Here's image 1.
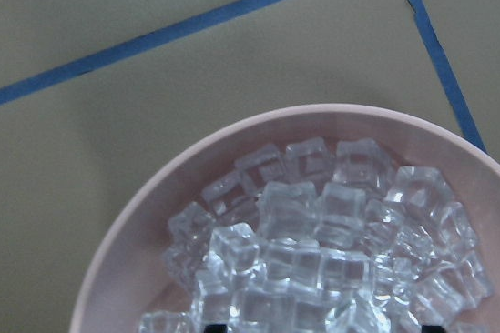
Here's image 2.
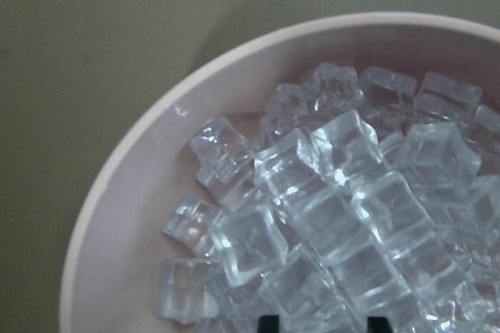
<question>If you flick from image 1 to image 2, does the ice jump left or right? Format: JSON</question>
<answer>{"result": "left"}</answer>
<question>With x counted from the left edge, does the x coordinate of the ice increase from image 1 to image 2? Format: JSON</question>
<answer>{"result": "no"}</answer>
